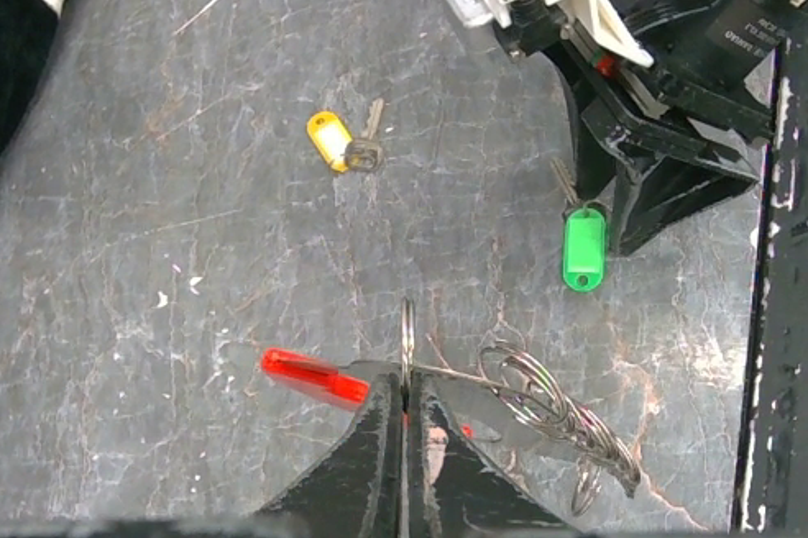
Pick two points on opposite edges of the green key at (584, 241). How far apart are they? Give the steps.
True size ≈ 4.8 cm
Edge pixels: (584, 207), (584, 291)
Size in pixels = 291 - 207 = 84 px
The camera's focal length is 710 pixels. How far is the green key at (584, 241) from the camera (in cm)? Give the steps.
Distance from the camera = focal length · true size / size in pixels = 710 · 4.8 / 84 = 40.6 cm
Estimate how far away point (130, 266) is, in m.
0.472
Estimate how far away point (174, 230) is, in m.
0.472
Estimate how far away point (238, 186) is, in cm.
47.1
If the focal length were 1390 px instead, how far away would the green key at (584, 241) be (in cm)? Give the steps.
Distance from the camera = focal length · true size / size in pixels = 1390 · 4.8 / 84 = 79.4 cm
